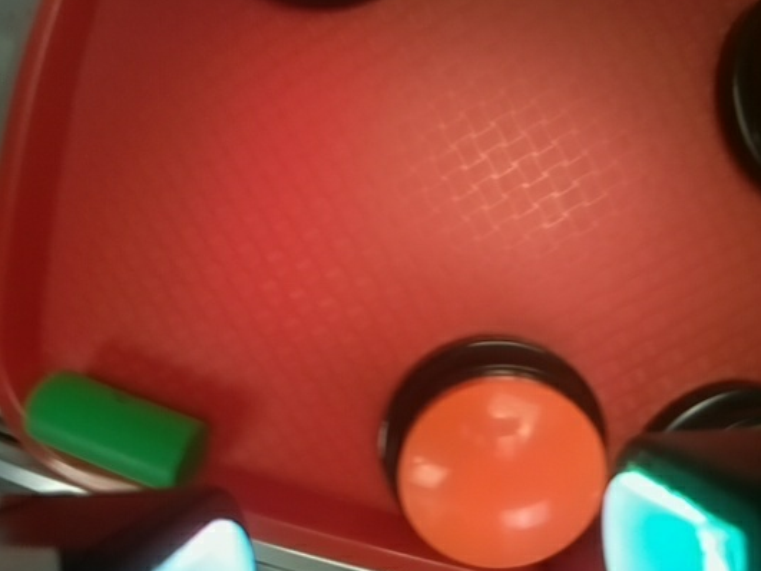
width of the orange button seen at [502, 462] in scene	2.8 inches
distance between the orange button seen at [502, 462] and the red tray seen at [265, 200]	5.0 inches
